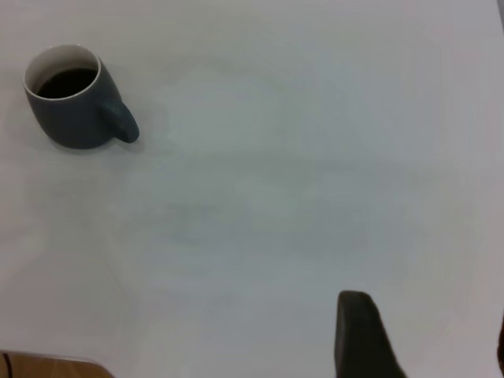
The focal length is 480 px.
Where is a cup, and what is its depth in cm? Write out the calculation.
Position in the image: (79, 109)
Endpoints: (47, 50), (99, 145)
Apparent size = √((99 − 47)² + (145 − 50)²) = 108 px
Real size ≈ 12.0 cm
Depth = focal length × real size / apparent size = 480 × 12.0 / 108 = 53.3 cm
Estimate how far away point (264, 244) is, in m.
0.525
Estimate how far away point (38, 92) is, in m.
0.552
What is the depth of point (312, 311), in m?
0.491
